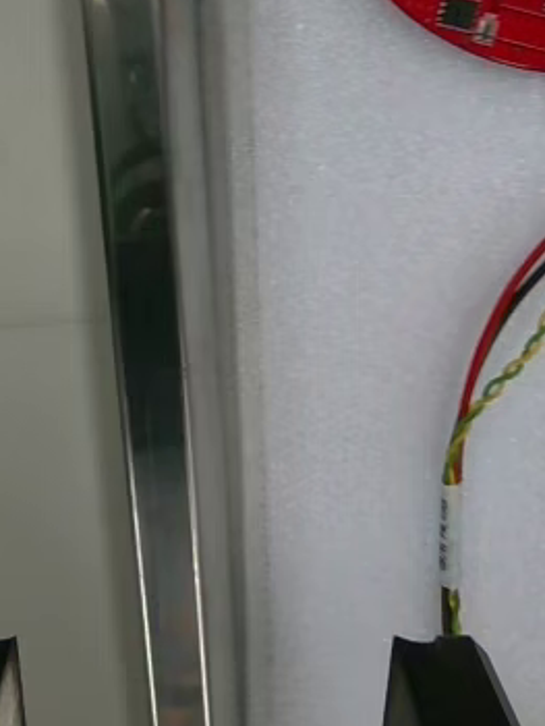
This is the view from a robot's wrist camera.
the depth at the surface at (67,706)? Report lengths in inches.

Around 7.7 inches.

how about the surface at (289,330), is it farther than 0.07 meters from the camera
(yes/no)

yes

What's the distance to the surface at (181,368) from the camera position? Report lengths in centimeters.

Maybe 13.6 centimeters.

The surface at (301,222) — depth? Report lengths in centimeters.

15.5 centimeters, roughly.

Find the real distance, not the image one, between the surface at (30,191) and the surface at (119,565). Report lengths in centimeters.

I'd say 8.3 centimeters.

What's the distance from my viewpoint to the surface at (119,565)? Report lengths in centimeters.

About 18.3 centimeters.

